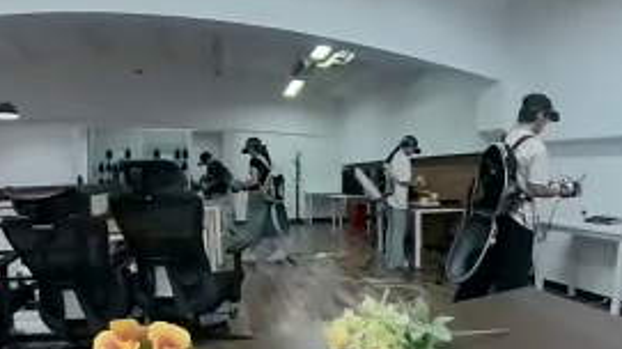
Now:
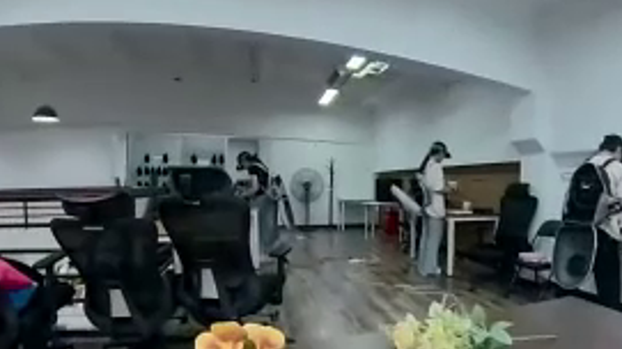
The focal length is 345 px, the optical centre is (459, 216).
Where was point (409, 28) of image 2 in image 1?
[373, 16]
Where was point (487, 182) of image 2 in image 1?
[455, 173]
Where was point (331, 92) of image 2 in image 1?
[297, 84]
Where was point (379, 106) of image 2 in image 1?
[347, 97]
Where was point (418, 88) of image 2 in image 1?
[386, 78]
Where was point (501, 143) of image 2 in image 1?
[469, 133]
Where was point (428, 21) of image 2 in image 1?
[392, 9]
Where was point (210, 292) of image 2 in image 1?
[164, 291]
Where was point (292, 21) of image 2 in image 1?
[251, 9]
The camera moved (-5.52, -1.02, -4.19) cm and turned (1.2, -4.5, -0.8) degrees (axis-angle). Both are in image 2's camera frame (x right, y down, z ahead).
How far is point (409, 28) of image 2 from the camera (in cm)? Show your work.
Match in image 1: (373, 16)
Lens distortion: too large to triangulate
Estimated depth ≈ 261.3 cm
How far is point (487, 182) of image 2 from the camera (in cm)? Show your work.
Match in image 1: (455, 173)
Lens distortion: small
With the camera's turn undone = (455, 173) rotated by (-1.2, 4.5, 0.8) degrees = (483, 180)
Disparity in x = 483 − 487 = -4 px, too small to triangulate
Estimated depth ≈ 424.0 cm
